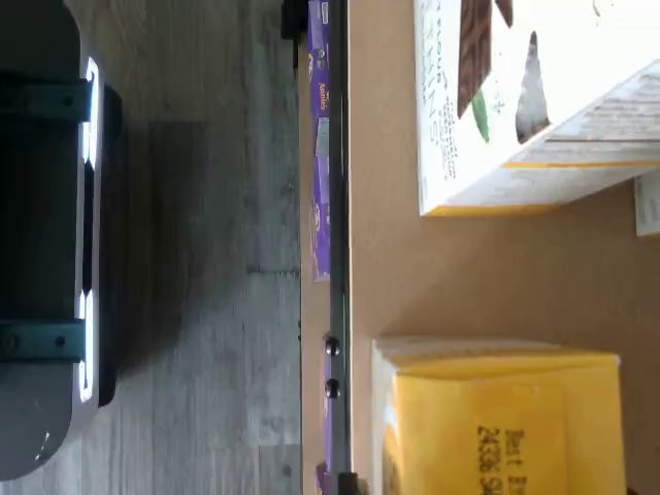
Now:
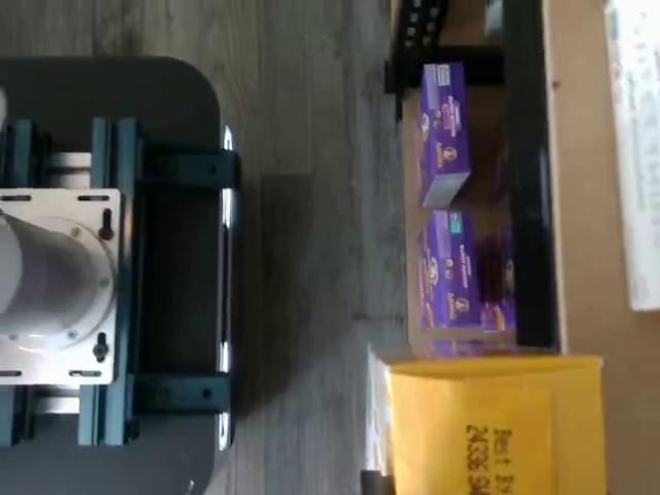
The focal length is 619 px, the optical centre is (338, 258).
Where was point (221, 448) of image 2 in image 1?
[83, 399]
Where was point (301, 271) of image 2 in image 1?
[193, 223]
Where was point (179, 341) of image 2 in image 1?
[33, 287]
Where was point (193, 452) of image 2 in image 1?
[49, 404]
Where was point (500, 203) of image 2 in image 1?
hidden
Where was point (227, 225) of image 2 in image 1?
[91, 164]
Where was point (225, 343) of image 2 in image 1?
[89, 291]
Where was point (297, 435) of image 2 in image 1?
[187, 392]
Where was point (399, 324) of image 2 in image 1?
[294, 278]
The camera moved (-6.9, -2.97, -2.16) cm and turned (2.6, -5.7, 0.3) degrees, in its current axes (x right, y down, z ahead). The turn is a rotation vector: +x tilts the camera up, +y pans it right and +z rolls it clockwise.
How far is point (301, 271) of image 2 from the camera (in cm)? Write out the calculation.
Match in image 1: (193, 223)
Lens distortion: small
Corrected for the turn = (193, 223) rotated by (-2.6, 5.7, -0.3) degrees = (257, 252)
Shift in x = 257 - 301 = -44 px
Pixels from centre = 257 - 338 = -81 px
Depth = (focal length * move right - pixels from centre * move ahead) / shift = (619 * (-6.9) - (-81) * (-2.16)) / (-44) = (-4271.1 - 174.96) / (-44) = -4446.06 / (-44) = 101.0 cm
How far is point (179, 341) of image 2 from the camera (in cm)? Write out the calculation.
Match in image 1: (33, 287)
Lens distortion: small
Corrected for the turn = (33, 287) rotated by (-2.6, 5.7, -0.3) degrees = (106, 315)
Shift in x = 106 - 179 = -73 px
Pixels from centre = 106 - 338 = -232 px
Depth = (focal length * move right - pixels from centre * move ahead) / shift = (619 * (-6.9) - (-232) * (-2.16)) / (-73) = (-4271.1 - 501.12) / (-73) = -4772.22 / (-73) = 65.4 cm
